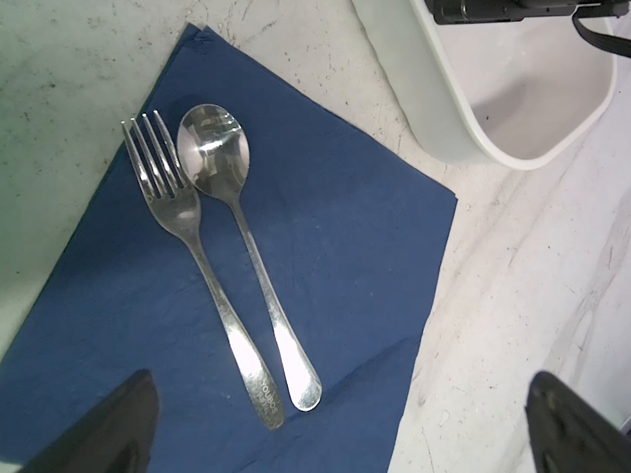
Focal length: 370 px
Suppose the spoon at (212, 139) were carried across to the other side of the gripper. Would the gripper then be to the right of it, as the camera sees it?
=> No.
Dragging the white tray at (503, 89) to the left in the image: away from the centre or toward the centre?
=> Toward the centre.
Would turning the camera to the right make the silver fork at (172, 198) drift toward the edge of the frame?
=> Yes.
